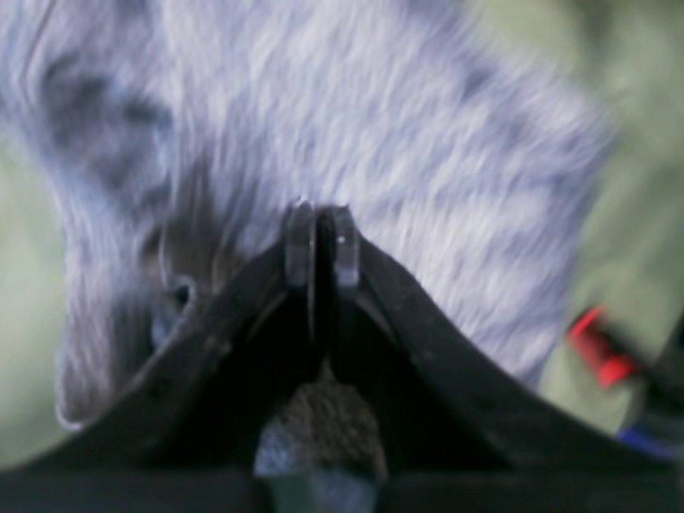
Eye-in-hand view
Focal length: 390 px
Give the depth of the surface at [570, 38] relative to the camera. I need it in cm. Reply in plain English. Answer: It's about 18.4 centimeters away.
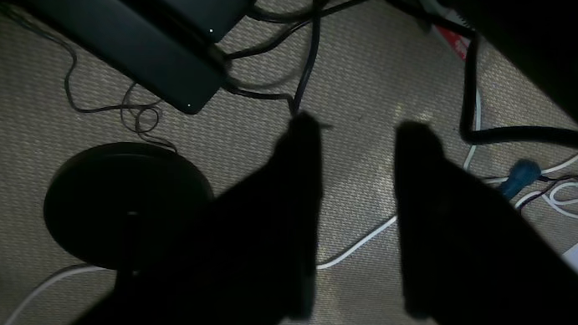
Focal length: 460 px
Give the depth of the round black disc @ [129, 204] relative to the camera. I need it in cm. Reply in plain English. Answer: It's about 68.5 centimeters away.
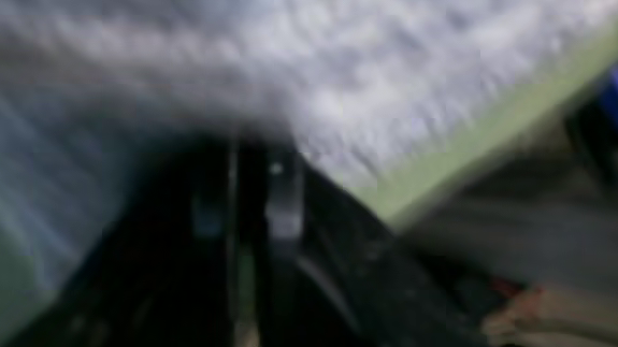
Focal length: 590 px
Give the depth of the T-shirt @ [413, 4] relative to the camera. I need it in cm. Reply in plain English. Answer: It's about 11.9 centimeters away.
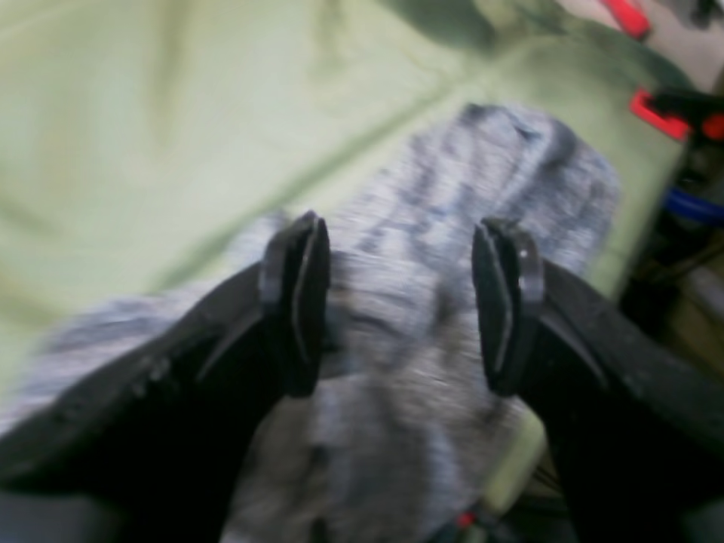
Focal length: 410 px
Give the depth of the T-shirt @ [443, 227] relative to the camera. I need it in cm. Reply in plain English. Answer: It's about 24.6 centimeters away.
